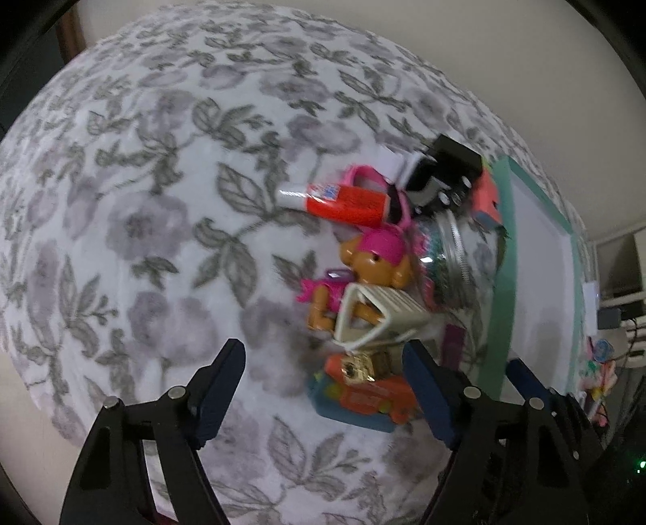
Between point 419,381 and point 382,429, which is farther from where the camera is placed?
point 382,429

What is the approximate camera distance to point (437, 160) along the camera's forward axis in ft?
0.636

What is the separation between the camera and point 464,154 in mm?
185

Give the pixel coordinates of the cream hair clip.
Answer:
(376,319)

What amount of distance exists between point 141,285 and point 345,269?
0.139 m

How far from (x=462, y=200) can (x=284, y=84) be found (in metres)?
0.212

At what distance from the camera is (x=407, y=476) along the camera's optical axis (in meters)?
0.152

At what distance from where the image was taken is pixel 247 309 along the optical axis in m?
0.154

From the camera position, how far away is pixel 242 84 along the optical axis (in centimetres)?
19.0

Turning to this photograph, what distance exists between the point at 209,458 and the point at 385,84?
41.9 centimetres

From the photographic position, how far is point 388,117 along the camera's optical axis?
222 mm

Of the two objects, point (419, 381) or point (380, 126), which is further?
point (380, 126)

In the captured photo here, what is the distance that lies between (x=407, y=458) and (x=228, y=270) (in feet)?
0.665

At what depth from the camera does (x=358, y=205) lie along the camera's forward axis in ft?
0.495

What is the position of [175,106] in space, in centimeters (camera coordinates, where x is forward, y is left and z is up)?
(16.8, 14.3, 16.7)

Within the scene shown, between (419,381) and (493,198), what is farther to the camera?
(493,198)

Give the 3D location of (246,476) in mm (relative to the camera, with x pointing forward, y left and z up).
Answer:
(127, 53, -140)

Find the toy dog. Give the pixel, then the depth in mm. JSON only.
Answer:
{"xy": [372, 263], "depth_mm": 147}

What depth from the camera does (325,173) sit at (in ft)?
0.616
